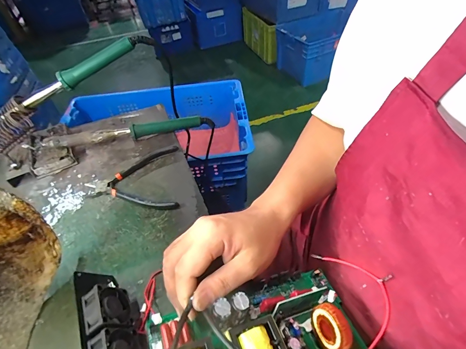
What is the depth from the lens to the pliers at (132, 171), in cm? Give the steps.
Edges: (89, 197), (178, 147)
Real size parallel to the image plane ≈ 15.4 cm
Apparent size = √((178 − 89)² + (197 − 147)²) = 102 px
Focal length ≈ 280 px
Depth = focal length × real size / apparent size = 280 × 15.4 / 102 = 42.3 cm
